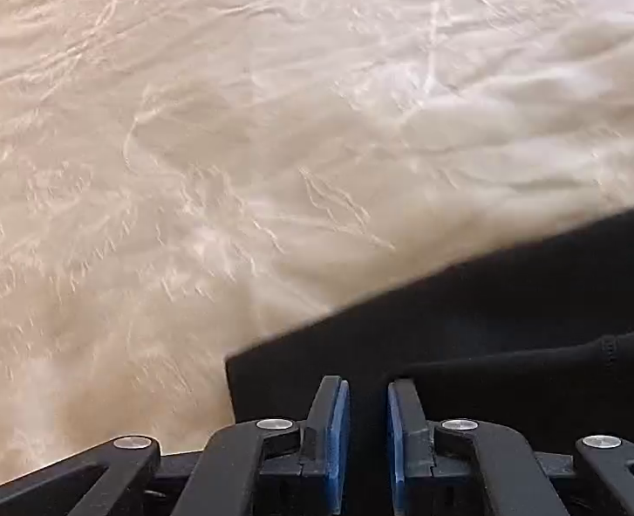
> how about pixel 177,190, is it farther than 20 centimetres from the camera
Yes.
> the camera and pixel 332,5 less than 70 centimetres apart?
Yes.
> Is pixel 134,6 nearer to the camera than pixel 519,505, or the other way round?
Pixel 519,505.
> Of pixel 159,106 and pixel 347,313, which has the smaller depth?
Pixel 347,313.
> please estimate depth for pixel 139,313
35.3 centimetres.
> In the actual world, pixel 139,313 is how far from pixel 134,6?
31.0 centimetres.
